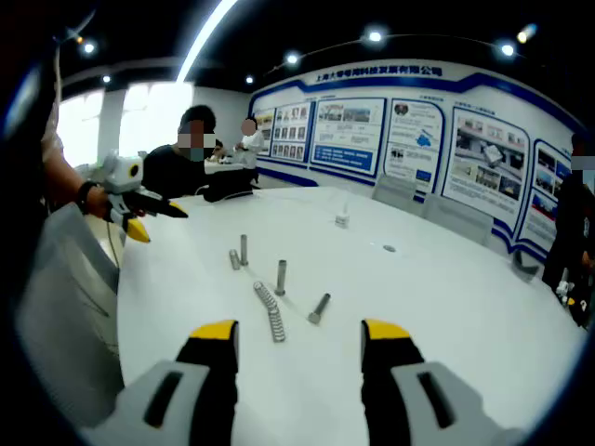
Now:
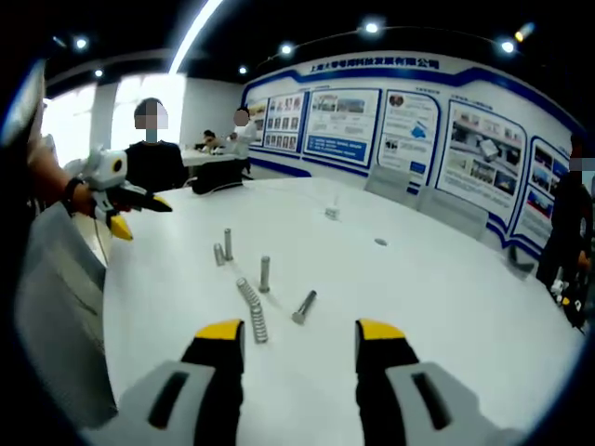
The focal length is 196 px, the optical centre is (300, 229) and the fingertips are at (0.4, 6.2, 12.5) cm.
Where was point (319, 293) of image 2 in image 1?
[332, 296]
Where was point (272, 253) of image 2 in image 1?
[287, 257]
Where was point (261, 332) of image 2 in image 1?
[279, 331]
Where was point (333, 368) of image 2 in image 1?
[345, 365]
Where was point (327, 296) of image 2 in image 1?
[340, 298]
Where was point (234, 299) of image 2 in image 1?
[251, 301]
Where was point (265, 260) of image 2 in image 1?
[282, 264]
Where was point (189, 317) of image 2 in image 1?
[201, 317]
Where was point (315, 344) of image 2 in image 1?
[329, 343]
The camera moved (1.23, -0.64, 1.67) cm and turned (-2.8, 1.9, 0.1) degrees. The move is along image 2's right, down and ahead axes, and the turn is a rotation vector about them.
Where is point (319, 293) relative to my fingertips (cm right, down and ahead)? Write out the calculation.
Same point in image 1: (332, 296)
Lens distortion: small
Corrected for the turn = (332, 296) rotated by (2.8, -1.9, -0.1) degrees = (325, 285)
Parallax in y = 285 − 293 = -8 px, too small to triangulate
Estimated depth ≈ 28.7 cm
Right of the camera ≈ 2.9 cm
Down from the camera ≈ 9.8 cm
Offset = (right, down, depth) − fingertips = (2.9, 9.8, 28.7) − (0.4, 6.2, 12.5) = (2.5, 3.6, 16.2) cm
Between the fingers? no
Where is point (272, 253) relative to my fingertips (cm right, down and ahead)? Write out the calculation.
Same point in image 1: (287, 257)
Lens distortion: small
Corrected for the turn = (287, 257) rotated by (2.8, -1.9, -0.1) degrees = (281, 247)
Parallax in x = 281 − 272 = 9 px, too small to triangulate
Estimated depth ≈ 37.4 cm
Right of the camera = (x − centre x) × depth ÷ focal length = (272 − 300) × 37.4 ÷ 196 = -5.3 cm
Down from the camera = (y − centre y) × depth ÷ focal length = (253 − 229) × 37.4 ÷ 196 = 4.6 cm
Offset = (right, down, depth) − fingertips = (-5.3, 4.6, 37.4) − (0.4, 6.2, 12.5) = (-5.7, -1.6, 24.9) cm
Between the fingers? no
